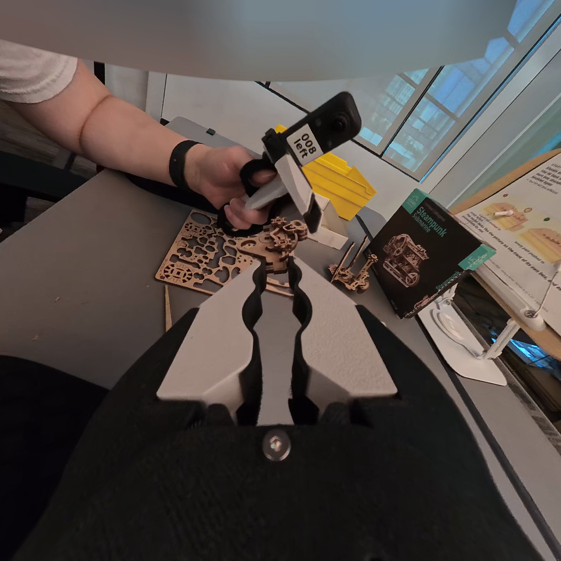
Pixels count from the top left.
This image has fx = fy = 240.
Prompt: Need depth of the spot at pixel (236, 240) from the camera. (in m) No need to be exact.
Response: 0.37 m.

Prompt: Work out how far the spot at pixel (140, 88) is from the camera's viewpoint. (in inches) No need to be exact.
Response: 85 in.

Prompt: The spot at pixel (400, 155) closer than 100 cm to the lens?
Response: No.

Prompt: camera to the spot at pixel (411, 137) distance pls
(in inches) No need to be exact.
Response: 113 in.

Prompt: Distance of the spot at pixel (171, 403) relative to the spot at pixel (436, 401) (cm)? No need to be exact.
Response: 7 cm.

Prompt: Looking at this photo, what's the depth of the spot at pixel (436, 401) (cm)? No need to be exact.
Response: 6 cm.

